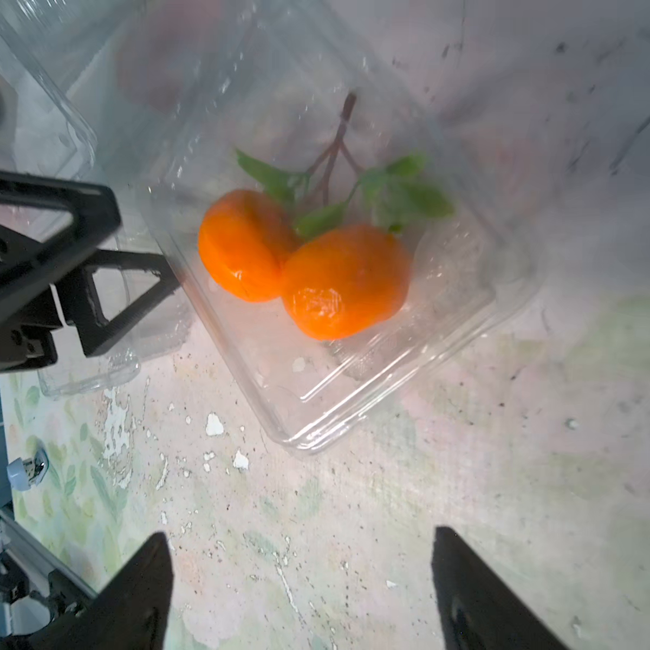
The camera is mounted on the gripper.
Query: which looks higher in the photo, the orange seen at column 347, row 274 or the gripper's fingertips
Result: the orange seen at column 347, row 274
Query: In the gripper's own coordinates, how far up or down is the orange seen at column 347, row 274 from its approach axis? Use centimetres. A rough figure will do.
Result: 4 centimetres up
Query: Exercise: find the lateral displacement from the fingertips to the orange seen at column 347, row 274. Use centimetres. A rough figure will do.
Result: 2 centimetres to the right
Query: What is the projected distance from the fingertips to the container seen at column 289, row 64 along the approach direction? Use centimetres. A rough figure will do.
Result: 20 centimetres
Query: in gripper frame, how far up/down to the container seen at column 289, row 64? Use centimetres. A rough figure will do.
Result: 13 centimetres up
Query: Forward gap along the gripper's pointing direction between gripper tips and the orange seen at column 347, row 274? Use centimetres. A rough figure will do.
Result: 8 centimetres
